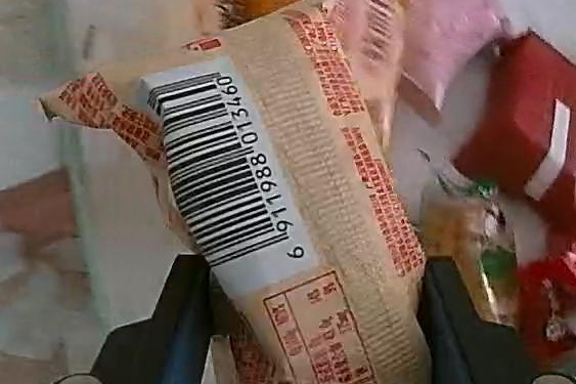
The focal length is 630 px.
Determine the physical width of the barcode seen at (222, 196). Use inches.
0.6 inches
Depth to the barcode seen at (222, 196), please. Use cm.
9.8 centimeters
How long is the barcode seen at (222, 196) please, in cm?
3.1 centimeters
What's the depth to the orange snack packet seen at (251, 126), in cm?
10.2 centimeters
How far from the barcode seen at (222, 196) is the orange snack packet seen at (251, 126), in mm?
12 millimeters
